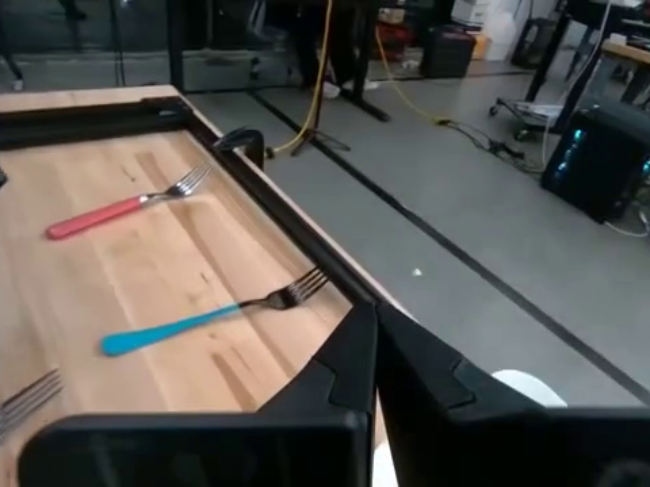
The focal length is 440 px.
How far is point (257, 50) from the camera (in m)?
3.475
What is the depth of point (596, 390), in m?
1.555
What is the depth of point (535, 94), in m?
3.894
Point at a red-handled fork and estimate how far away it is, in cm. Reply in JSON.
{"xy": [75, 225], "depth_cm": 43.8}
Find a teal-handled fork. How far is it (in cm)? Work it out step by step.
Position in the image: (285, 298)
Endpoints: (105, 352), (326, 280)
Size in pixels = sqrt((326 - 105)^2 + (352 - 280)^2) = 232 px
Actual size: about 20.0 cm
Distance = focal length * actual size / size in pixels = 440 * 20.0 / 232 = 37.9 cm
